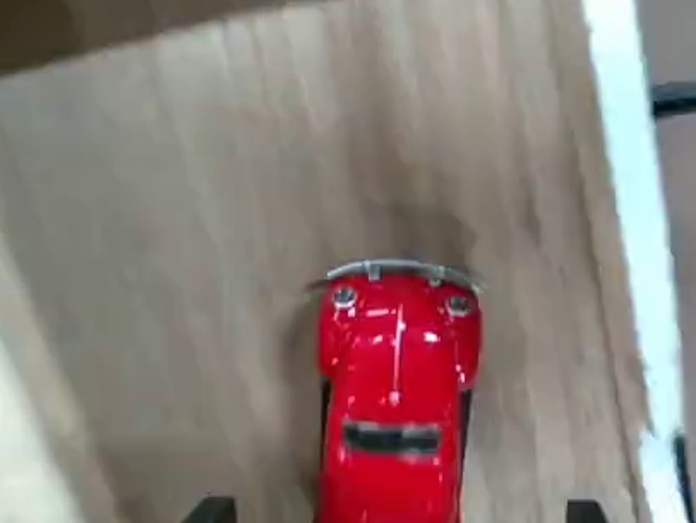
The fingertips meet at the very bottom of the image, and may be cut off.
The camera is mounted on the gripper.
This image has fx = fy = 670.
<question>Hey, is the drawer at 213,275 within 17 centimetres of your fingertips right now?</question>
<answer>Yes</answer>
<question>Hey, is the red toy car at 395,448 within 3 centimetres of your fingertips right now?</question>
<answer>Yes</answer>
